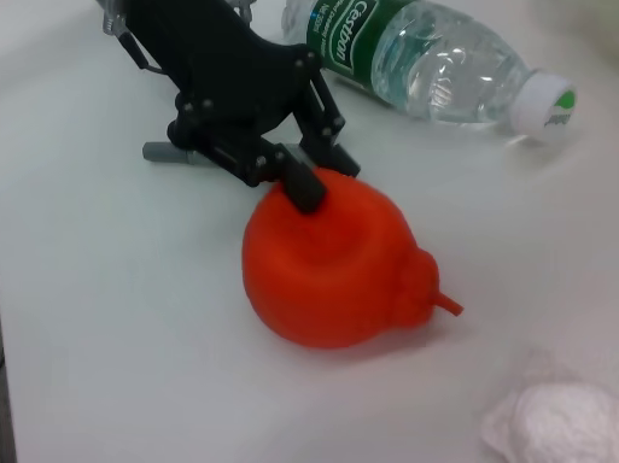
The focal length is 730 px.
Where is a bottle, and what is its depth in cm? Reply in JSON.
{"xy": [414, 52], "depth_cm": 39.0}
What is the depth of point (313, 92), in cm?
35.1
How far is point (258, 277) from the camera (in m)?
0.313
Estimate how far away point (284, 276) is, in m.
0.306
